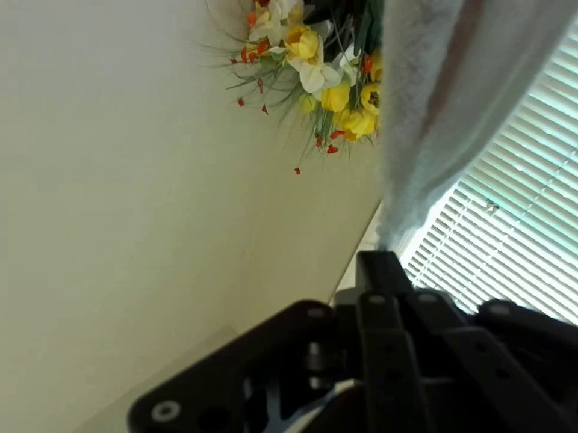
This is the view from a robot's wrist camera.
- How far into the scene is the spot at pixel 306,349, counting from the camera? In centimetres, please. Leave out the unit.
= 11.3
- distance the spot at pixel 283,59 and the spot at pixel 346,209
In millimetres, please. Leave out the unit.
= 372
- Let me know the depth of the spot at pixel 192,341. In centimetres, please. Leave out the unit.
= 133.4
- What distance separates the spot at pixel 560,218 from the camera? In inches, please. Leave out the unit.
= 29.3
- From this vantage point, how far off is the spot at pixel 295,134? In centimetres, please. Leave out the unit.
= 100.8
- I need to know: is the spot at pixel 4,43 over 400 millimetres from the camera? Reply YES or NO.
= YES
